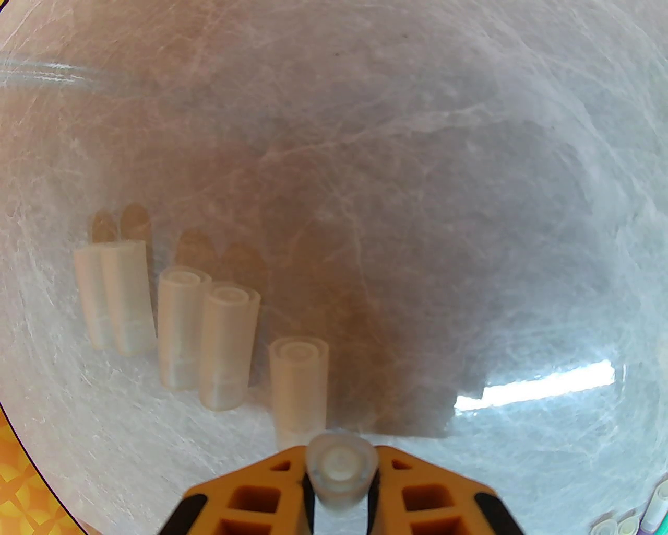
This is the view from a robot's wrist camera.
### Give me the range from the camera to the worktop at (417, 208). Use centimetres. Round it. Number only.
8

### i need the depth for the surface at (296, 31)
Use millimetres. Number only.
75

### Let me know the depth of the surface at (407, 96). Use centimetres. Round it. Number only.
7

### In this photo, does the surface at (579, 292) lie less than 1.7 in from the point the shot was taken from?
No.

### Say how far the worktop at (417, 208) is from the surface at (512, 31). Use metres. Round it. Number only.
0.06

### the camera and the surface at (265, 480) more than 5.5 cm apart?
Yes.

